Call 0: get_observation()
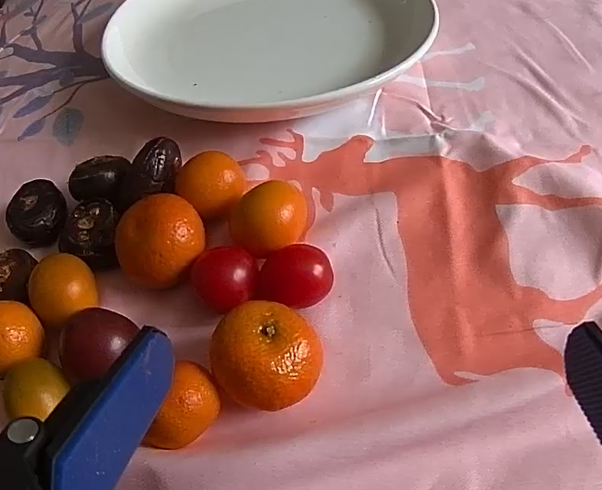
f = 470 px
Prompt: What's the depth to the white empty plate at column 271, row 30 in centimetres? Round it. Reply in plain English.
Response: The distance from the camera to the white empty plate at column 271, row 30 is 35 centimetres.

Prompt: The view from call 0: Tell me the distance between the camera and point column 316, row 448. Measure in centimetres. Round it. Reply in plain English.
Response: Looking through the camera, point column 316, row 448 is about 18 centimetres away.

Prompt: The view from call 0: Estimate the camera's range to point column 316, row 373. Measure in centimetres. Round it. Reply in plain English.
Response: Measured from the camera, point column 316, row 373 is 18 centimetres away.

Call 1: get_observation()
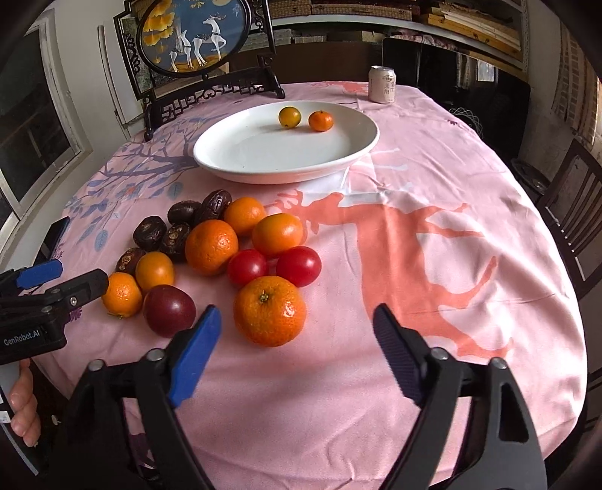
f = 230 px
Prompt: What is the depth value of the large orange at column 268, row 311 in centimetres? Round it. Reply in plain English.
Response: The distance from the camera to the large orange at column 268, row 311 is 13 centimetres.

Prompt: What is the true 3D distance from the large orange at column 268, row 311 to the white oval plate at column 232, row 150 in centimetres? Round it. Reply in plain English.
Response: As the crow flies, the large orange at column 268, row 311 to the white oval plate at column 232, row 150 is 27 centimetres.

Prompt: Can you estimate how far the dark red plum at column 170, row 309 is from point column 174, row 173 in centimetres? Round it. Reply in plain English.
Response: The distance of point column 174, row 173 from the dark red plum at column 170, row 309 is about 25 centimetres.

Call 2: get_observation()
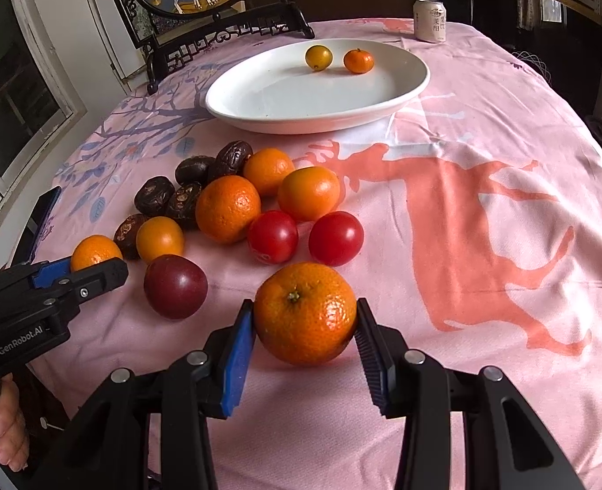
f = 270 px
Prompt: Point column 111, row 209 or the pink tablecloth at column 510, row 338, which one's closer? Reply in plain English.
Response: Comparing the pink tablecloth at column 510, row 338 with point column 111, row 209, the nearer to the camera is the pink tablecloth at column 510, row 338.

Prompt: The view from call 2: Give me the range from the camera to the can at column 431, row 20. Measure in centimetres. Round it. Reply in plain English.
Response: The camera sees the can at column 431, row 20 at a depth of 33 centimetres.

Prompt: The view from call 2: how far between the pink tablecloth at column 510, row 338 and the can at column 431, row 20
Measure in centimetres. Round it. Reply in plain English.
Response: A straight line from the pink tablecloth at column 510, row 338 to the can at column 431, row 20 would be 53 centimetres long.

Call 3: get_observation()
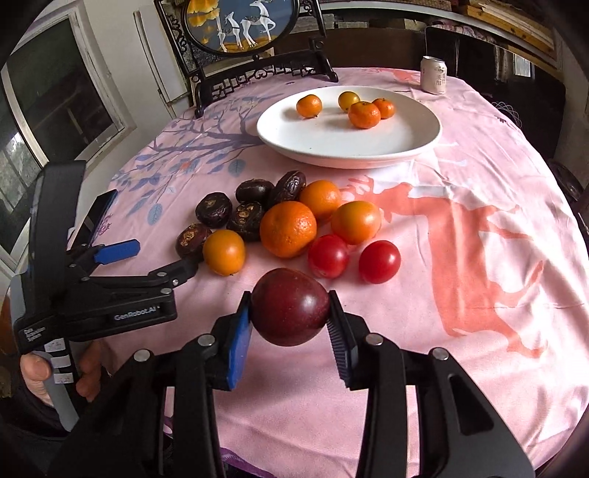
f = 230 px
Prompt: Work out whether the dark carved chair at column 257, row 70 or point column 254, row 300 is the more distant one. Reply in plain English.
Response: Of the two, the dark carved chair at column 257, row 70 and point column 254, row 300, the farther is the dark carved chair at column 257, row 70.

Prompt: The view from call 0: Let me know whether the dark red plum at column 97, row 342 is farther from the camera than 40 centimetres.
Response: no

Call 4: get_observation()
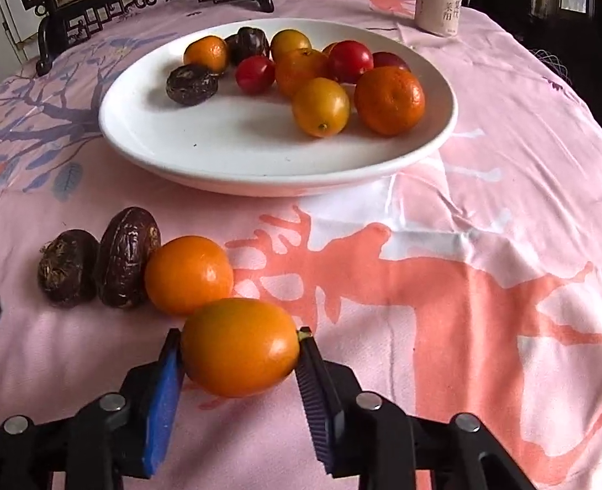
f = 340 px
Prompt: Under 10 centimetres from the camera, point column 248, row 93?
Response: no

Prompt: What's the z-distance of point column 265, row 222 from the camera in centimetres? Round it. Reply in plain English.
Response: The camera is separated from point column 265, row 222 by 17 centimetres.

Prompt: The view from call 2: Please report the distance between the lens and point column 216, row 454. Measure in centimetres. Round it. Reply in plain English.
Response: Point column 216, row 454 has a depth from the camera of 10 centimetres.

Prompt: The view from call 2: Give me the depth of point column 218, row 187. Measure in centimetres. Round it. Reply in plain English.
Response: The distance from the camera to point column 218, row 187 is 16 centimetres.

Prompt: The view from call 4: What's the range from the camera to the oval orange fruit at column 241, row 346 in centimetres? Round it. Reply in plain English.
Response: The depth of the oval orange fruit at column 241, row 346 is 10 centimetres.

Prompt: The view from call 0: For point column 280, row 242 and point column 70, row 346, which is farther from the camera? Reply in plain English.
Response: Comparing point column 280, row 242 with point column 70, row 346, the object at greater depth is point column 280, row 242.

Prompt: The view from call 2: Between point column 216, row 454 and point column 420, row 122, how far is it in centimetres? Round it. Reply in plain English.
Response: The 3D distance between point column 420, row 122 and point column 216, row 454 comes to 29 centimetres.

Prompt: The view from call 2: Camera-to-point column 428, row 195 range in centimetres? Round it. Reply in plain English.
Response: The range from the camera to point column 428, row 195 is 17 centimetres.

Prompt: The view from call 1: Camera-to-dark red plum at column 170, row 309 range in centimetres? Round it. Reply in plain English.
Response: The z-distance from the camera to the dark red plum at column 170, row 309 is 13 centimetres.

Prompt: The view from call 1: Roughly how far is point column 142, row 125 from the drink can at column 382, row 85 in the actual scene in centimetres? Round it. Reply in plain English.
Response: In the real scene, point column 142, row 125 and the drink can at column 382, row 85 are separated by 160 centimetres, point to point.

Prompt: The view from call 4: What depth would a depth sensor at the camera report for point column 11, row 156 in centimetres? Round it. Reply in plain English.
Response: The photo places point column 11, row 156 at a depth of 23 centimetres.

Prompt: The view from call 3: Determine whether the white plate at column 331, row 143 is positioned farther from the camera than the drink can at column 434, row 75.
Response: no

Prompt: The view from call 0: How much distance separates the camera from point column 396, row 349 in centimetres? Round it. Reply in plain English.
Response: Along the camera's viewing axis, point column 396, row 349 is 21 centimetres out.

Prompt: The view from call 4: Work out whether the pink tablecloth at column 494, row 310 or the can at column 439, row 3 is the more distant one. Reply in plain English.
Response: Seen from the camera, of the pink tablecloth at column 494, row 310 and the can at column 439, row 3 the further one is the can.

